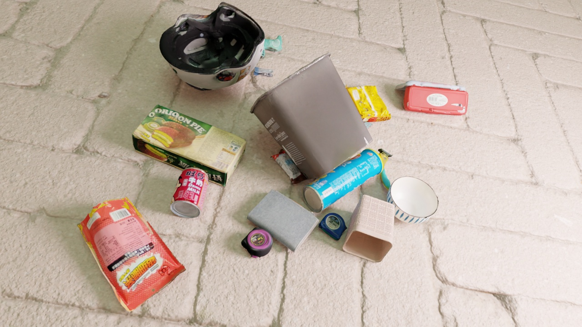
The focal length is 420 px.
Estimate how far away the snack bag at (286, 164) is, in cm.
101.9
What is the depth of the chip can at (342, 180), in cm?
99.6
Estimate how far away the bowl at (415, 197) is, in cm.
98.9
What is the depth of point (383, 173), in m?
1.048
